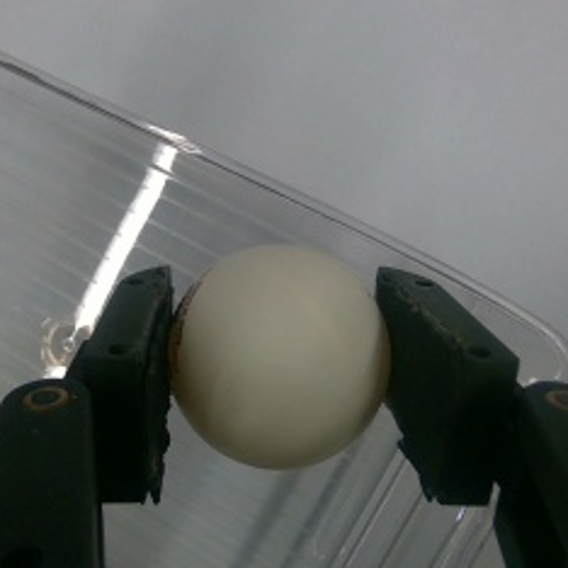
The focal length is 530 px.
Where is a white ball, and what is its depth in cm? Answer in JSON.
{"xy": [277, 353], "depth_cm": 8.3}
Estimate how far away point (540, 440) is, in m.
0.06
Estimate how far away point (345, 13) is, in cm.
19.1
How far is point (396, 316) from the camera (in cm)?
9.2
